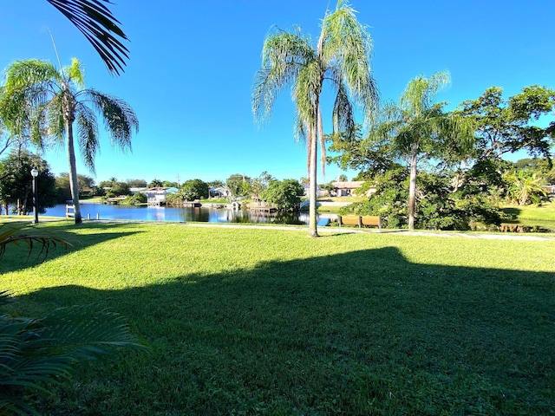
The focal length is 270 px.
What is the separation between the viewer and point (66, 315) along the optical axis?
142 cm

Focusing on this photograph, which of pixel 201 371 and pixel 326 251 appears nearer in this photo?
pixel 201 371

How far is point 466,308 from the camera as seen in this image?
3303 mm

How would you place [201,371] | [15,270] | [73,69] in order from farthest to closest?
[73,69] → [15,270] → [201,371]

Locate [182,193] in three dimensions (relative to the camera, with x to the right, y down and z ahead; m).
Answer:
(-21.71, -3.27, 61.34)

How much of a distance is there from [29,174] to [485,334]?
29.5 m

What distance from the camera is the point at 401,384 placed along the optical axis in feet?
6.34

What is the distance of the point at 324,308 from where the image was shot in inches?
130

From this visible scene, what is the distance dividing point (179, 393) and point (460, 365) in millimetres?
2188

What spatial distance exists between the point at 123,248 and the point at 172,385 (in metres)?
5.38

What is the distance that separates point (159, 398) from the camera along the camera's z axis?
179 cm

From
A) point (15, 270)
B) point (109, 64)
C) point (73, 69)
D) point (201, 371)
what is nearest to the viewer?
point (109, 64)

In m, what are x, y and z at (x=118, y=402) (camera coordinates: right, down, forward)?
(-1.03, 1.26, 1.74)

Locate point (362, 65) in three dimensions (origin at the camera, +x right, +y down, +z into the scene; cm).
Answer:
(199, -333, 626)

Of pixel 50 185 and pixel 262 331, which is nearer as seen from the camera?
pixel 262 331

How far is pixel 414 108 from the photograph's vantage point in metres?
10.3

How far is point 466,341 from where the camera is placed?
8.35 ft

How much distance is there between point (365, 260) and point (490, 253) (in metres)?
2.93

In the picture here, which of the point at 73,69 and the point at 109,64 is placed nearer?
the point at 109,64

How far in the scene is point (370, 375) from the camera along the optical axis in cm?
202

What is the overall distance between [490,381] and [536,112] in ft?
46.0

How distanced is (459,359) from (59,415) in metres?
2.92

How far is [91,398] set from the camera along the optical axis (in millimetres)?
1771
